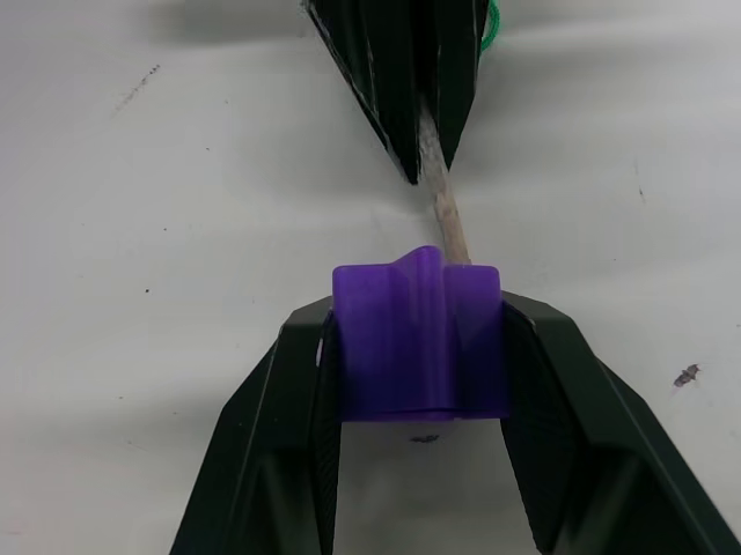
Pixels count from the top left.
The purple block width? 1.1 inches
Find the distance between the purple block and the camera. 3.1 inches
